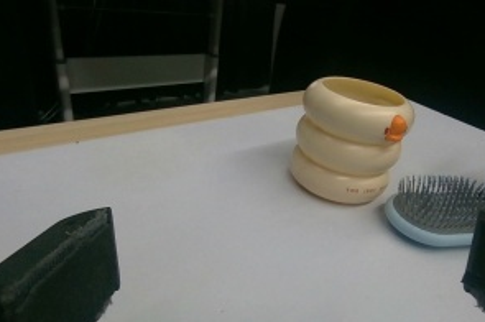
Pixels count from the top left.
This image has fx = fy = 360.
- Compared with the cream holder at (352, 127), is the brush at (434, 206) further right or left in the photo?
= right
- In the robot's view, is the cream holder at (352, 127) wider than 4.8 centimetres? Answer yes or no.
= Yes
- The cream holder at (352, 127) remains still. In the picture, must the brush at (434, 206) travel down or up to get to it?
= up
